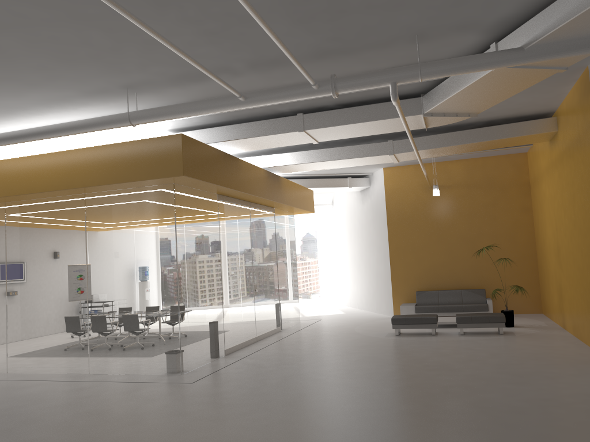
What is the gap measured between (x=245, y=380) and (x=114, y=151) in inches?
173

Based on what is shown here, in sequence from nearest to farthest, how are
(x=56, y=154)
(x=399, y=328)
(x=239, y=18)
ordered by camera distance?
(x=239, y=18)
(x=56, y=154)
(x=399, y=328)

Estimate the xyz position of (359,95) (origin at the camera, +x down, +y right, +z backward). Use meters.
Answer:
(-2.09, 1.07, -8.50)

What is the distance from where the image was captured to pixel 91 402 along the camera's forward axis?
23.5 feet

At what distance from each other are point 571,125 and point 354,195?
31.4 ft

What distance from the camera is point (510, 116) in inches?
410

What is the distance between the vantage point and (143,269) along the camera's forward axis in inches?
353

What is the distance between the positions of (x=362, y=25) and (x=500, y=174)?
10015 millimetres

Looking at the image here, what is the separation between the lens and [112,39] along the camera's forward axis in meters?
5.97

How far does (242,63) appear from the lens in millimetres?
6863

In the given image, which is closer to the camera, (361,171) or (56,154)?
(56,154)

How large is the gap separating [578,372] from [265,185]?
7216 mm

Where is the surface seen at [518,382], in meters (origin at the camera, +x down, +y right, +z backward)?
(2.19, 3.03, -6.91)

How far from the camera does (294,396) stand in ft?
22.5

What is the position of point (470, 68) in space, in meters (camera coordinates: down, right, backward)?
(-1.84, 2.11, -6.13)

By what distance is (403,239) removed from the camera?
15.2 m

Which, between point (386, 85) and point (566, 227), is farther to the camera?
point (566, 227)

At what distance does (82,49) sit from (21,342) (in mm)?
6191

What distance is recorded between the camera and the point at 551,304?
12.5 meters

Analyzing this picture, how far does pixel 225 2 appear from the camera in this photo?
5.25 m

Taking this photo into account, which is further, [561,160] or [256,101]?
[561,160]

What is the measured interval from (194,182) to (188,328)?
2.56 meters

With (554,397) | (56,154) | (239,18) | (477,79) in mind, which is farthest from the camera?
(56,154)
